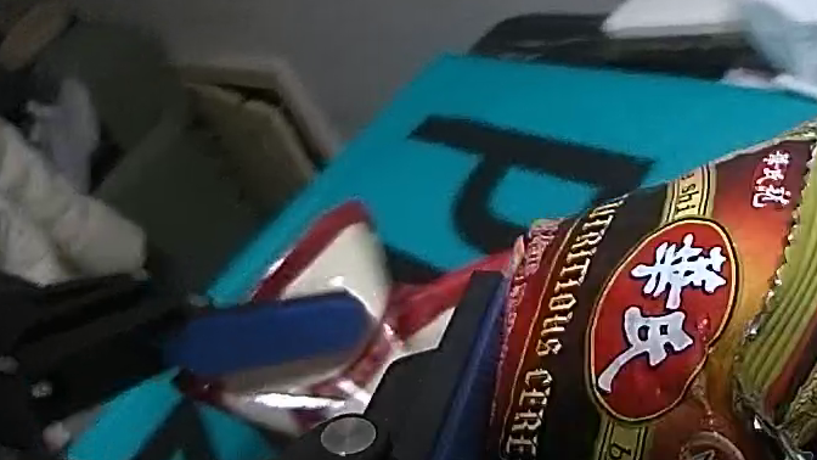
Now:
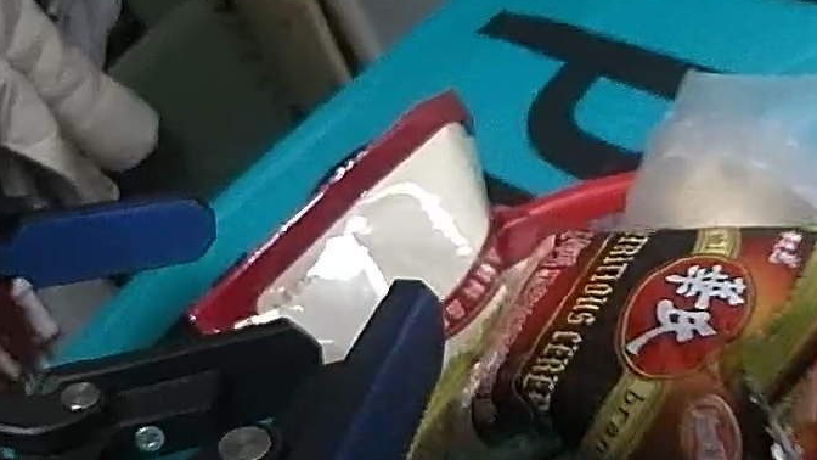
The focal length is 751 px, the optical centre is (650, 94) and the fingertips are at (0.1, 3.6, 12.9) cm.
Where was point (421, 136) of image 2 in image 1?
[331, 238]
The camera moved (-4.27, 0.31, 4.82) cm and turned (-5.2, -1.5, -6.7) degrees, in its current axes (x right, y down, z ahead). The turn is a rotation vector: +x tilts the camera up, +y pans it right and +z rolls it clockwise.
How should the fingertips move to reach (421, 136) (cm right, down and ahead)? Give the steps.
Match in image 1: (331, 238)
Lens distortion: too large to triangulate
Depth ≈ 17.6 cm
Right of the camera ≈ -5.6 cm
Down from the camera ≈ 1.0 cm
Offset = (right, down, depth) - fingertips = (-5.6, 1.0, 17.6) - (0.1, 3.6, 12.9) = (-5.7, -2.6, 4.7) cm
Would closing now pinch that exact spot? no
